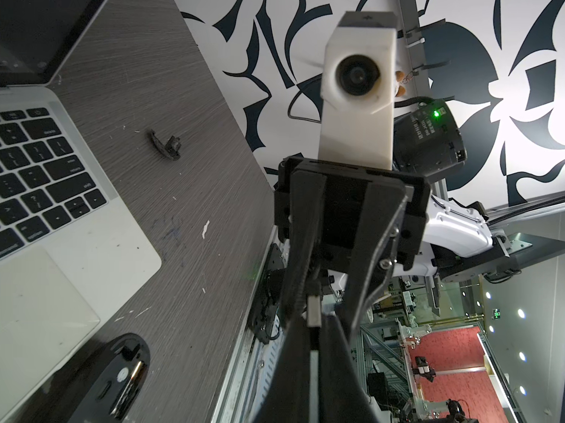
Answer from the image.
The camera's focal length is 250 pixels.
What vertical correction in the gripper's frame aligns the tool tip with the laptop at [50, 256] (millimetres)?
down by 63 mm

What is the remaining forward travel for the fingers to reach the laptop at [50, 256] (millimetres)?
113 mm

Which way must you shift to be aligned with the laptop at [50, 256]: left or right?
left

